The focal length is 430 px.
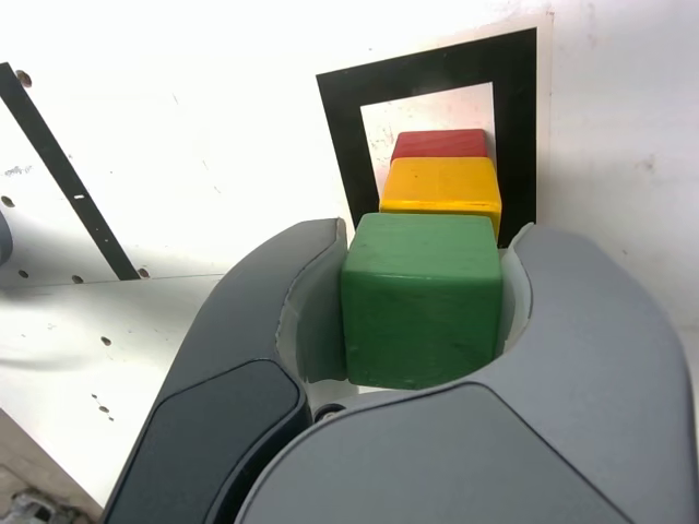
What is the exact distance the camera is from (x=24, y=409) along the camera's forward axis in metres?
0.478

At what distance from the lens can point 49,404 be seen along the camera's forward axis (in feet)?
1.498

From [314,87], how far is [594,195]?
147 mm

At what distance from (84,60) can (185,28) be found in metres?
0.064

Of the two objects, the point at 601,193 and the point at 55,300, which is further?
the point at 55,300

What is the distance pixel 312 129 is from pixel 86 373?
1.127ft

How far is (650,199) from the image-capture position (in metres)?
0.203

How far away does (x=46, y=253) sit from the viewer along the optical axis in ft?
1.043

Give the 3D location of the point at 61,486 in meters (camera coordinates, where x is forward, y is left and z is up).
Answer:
(2.712, 1.826, -1.437)

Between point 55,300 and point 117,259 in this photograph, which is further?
point 55,300

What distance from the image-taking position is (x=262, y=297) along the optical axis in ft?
0.295

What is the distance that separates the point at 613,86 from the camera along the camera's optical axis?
0.180 m

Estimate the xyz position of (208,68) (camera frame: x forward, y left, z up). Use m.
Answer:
(0.212, 0.069, 0.097)

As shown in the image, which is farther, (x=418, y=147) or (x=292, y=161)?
(x=292, y=161)

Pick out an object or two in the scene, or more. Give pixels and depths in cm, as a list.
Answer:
- green cube (421,306): 10.3 cm

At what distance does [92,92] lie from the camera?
0.233 m

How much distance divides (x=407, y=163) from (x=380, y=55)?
60 millimetres

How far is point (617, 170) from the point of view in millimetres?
199
